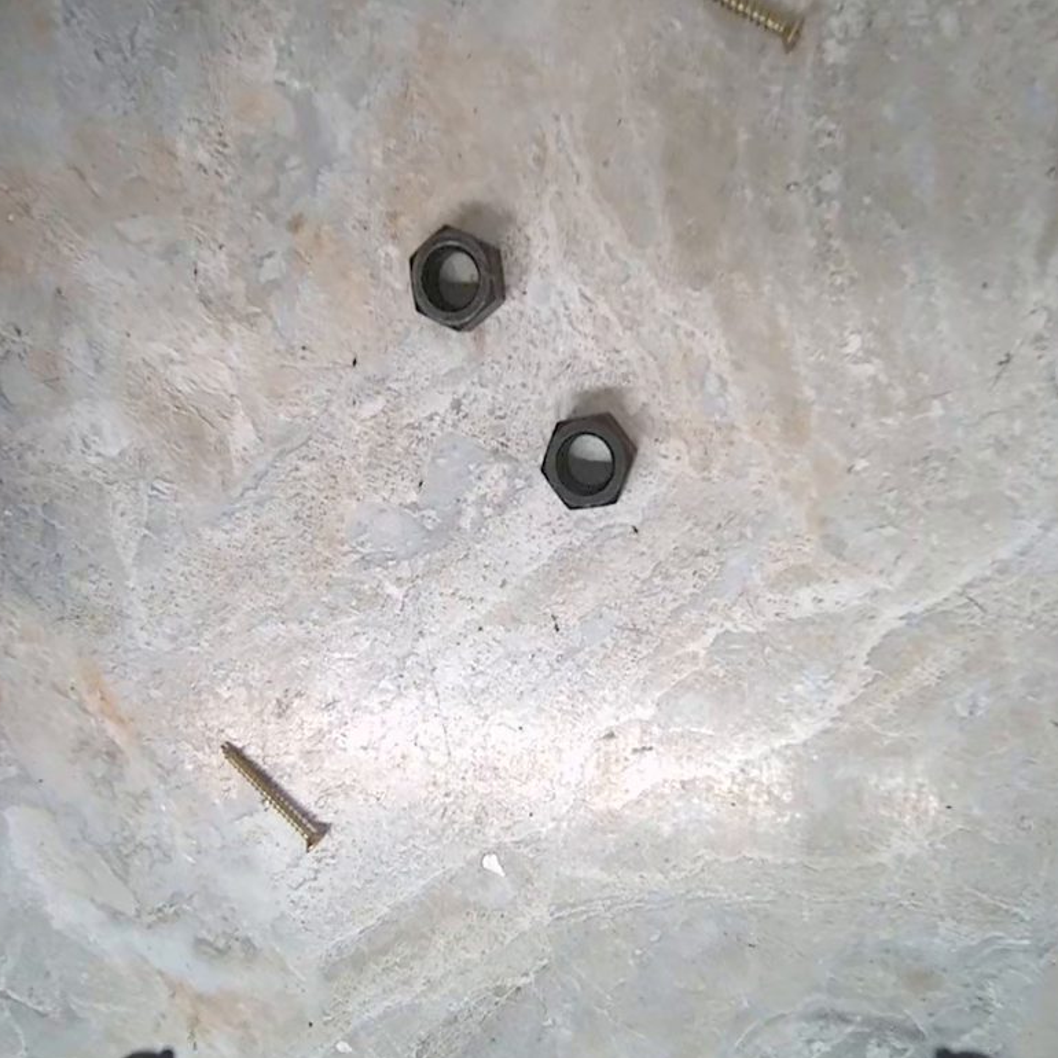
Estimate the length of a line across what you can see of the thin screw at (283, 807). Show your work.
Actual size ≈ 3.7 cm
Opposite edges: (224, 756), (320, 839)
Size in pixels = sqrt((320 - 224)^2 + (839 - 756)^2) = 127 px
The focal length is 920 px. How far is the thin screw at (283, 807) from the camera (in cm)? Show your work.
Depth = focal length * actual size / size in pixels = 920 * 3.7 / 127 = 26.8 cm
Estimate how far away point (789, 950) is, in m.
0.26
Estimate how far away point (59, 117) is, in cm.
24.7
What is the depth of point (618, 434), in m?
0.22
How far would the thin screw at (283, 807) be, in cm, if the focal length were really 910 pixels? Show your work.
Depth = focal length * actual size / size in pixels = 910 * 3.7 / 127 = 26.5 cm
